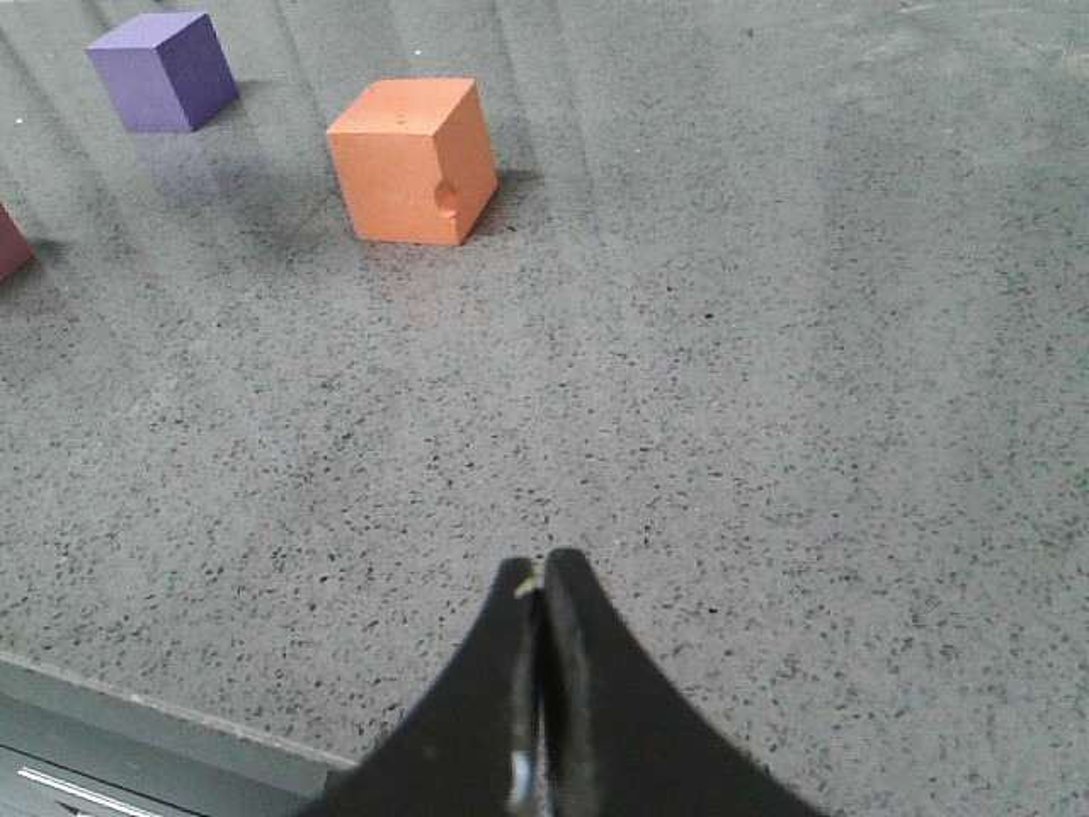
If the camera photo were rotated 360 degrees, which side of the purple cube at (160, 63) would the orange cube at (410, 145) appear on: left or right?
Right.
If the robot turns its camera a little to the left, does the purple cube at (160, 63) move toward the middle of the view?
Yes.
